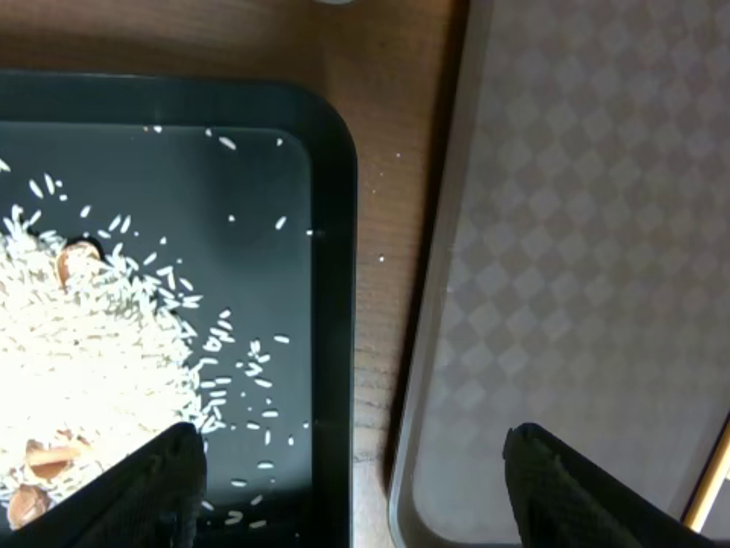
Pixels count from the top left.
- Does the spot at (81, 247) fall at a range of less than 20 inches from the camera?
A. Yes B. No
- A.
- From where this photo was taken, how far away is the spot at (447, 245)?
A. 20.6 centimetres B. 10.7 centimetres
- A.
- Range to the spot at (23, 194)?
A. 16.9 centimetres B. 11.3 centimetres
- A.
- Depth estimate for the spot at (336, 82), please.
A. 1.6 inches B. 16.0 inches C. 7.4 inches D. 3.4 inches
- C.
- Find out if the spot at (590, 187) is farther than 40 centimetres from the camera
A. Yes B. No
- B.
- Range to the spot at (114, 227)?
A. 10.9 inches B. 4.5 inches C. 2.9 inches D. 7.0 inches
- D.
